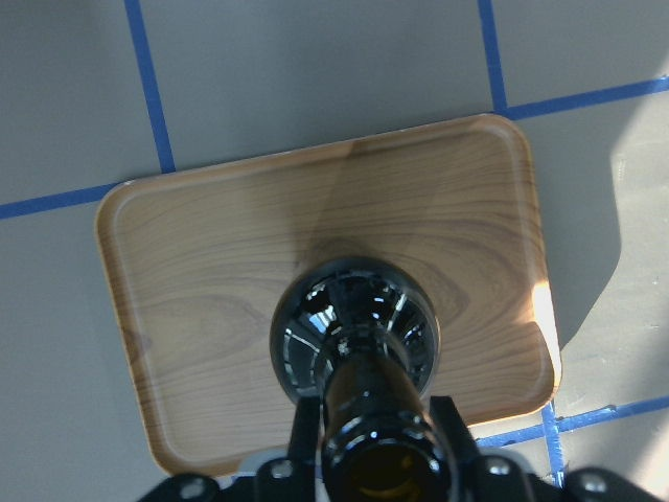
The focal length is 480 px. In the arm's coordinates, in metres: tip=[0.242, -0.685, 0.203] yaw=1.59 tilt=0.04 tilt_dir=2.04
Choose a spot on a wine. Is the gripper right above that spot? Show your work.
Wine: at (355, 314)
Going straight down, the gripper lands at: (345, 305)
Offset right in the image ≈ -0.003 m
Offset up in the image ≈ 0.029 m
Image right, in the arm's axes = (cos(yaw), sin(yaw)) = (cos(1.59), sin(1.59)) = (-0.019, 1.000)
Image up, in the arm's axes = (-sin(yaw), cos(yaw)) = (-1.000, -0.019)
Move = offset right * image right + offset up * image up = -0.003 * (-0.019, 1.000) + 0.029 * (-1.000, -0.019) = (-0.029, -0.004) m
Goal = tip + move = (0.242, -0.685) + (-0.029, -0.004) = (0.213, -0.689) m
Length of the move = sqrt((-0.029)^2 + (-0.004)^2) = 0.029 m
Lined up (within 0.02 m)? 0.029 >= 0.02, so no
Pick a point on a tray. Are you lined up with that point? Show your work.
Tray: at (210, 261)
Going straight down, the gripper lands at: (345, 305)
Offset right in the image ≈ -0.098 m
Offset up in the image ≈ 0.034 m
Image right, in the arm's axes = (cos(yaw), sin(yaw)) = (cos(1.59), sin(1.59)) = (-0.019, 1.000)
Image up, in the arm's axes = (-sin(yaw), cos(yaw)) = (-1.000, -0.019)
Move = offset right * image right + offset up * image up = -0.098 * (-0.019, 1.000) + 0.034 * (-1.000, -0.019) = (-0.032, -0.099) m
Goal = tip + move = (0.242, -0.685) + (-0.032, -0.099) = (0.210, -0.784) m
Length of the move = sqrt((-0.032)^2 + (-0.099)^2) = 0.104 m
Lined up (within 0.02 m)? 0.104 >= 0.02, so no
